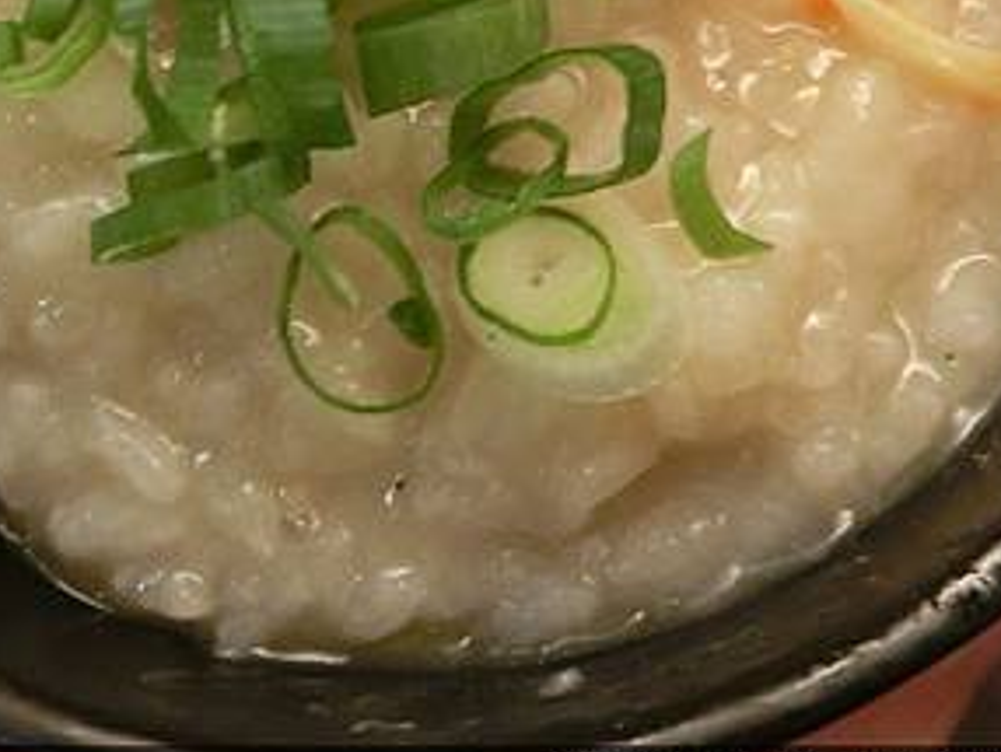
Prompt: Determine the physical width of the green onion ring at 547,64.
Response: 0.4 in

